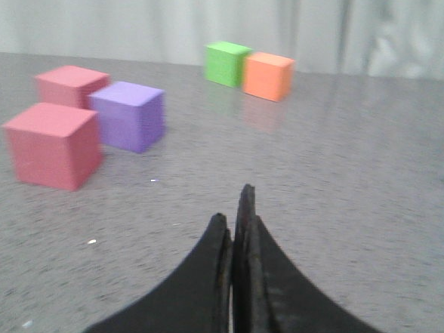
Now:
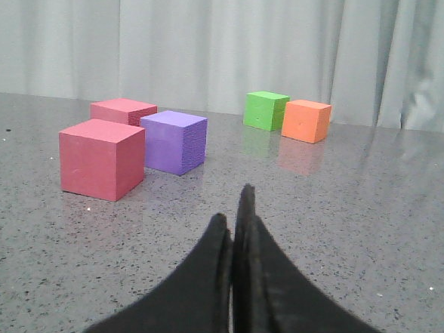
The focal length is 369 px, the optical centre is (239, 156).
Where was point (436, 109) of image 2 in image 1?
[399, 54]
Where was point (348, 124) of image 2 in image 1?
[311, 73]
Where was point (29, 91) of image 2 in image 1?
out of view
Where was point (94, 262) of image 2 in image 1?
[60, 266]
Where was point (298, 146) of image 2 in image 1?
[260, 106]
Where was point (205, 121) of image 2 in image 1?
[162, 94]
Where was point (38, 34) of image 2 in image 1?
out of view
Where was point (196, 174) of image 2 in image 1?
[157, 151]
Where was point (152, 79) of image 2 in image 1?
[103, 30]
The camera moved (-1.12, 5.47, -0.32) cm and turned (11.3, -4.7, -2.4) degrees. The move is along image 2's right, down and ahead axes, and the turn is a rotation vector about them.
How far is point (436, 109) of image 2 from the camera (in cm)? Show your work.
Same point in image 1: (399, 54)
Lens distortion: small
Corrected for the turn = (399, 54) rotated by (-11.3, 4.7, 2.4) degrees = (433, 134)
Shift in y = 134 − 109 = 25 px
Pixels from centre = 134 − 156 = -22 px
Depth = (focal length × move down − pixels from centre × move ahead) / shift = (369 × 5.47 − (-22) × (-0.32)) / 25 = (2018.43 − 7.04) / 25 = 2011.39 / 25 = 80.5 cm
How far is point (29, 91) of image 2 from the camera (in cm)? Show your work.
Same point in image 1: out of view, so can't triangulate
Depth by eye ≈ 76.2 cm
